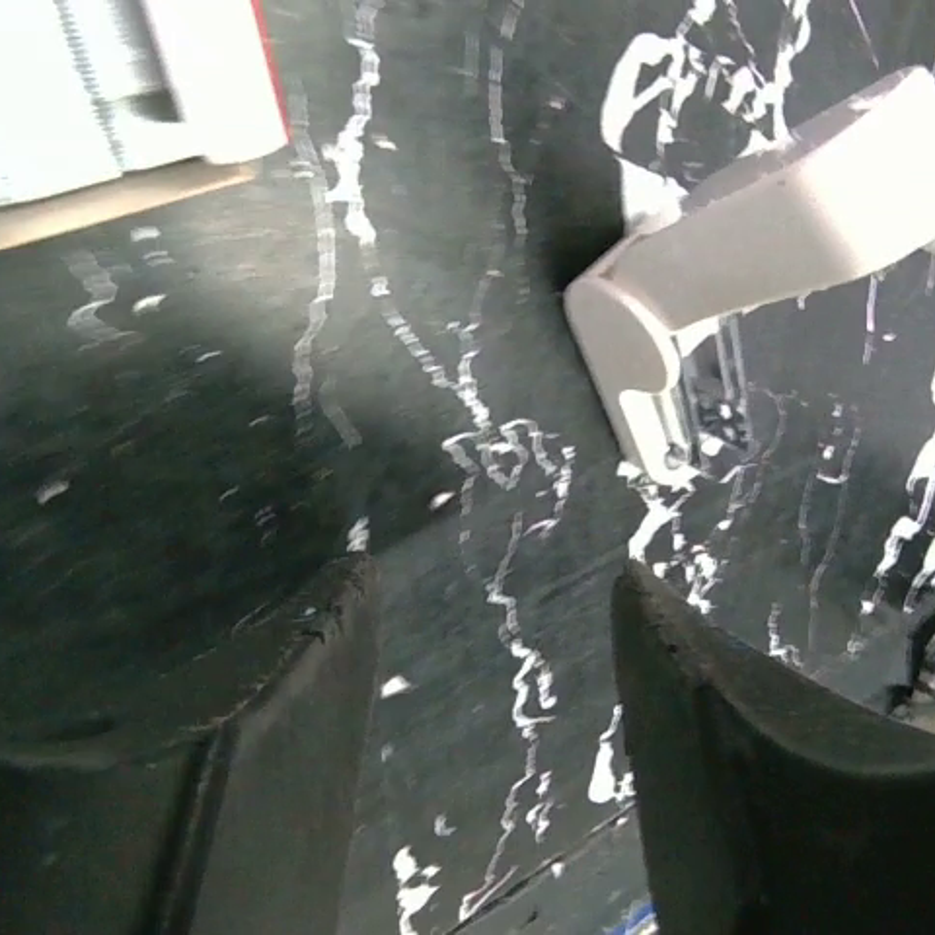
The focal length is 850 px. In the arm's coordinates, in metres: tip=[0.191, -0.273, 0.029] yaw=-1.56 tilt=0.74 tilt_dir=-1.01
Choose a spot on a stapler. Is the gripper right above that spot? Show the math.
Stapler: at (873, 189)
Where the gripper would land: (430, 528)
Offset right in the picture ~ 0.019 m
Offset up in the picture ~ 0.071 m
Picture right, in the arm's axes = (cos(yaw), sin(yaw)) = (cos(-1.56), sin(-1.56)) = (0.011, -1.000)
Picture up, in the arm's axes = (-sin(yaw), cos(yaw)) = (1.000, 0.011)
Move = offset right * picture right + offset up * picture up = 0.019 * (0.011, -1.000) + 0.071 * (1.000, 0.011) = (0.071, -0.018) m
Target = tip + move = (0.191, -0.273) + (0.071, -0.018) = (0.262, -0.291) m
Distance to move = sqrt(0.071**2 + (-0.018)**2) = 0.073 m
Lined up (within 0.02 m)? 0.073 >= 0.02, so no
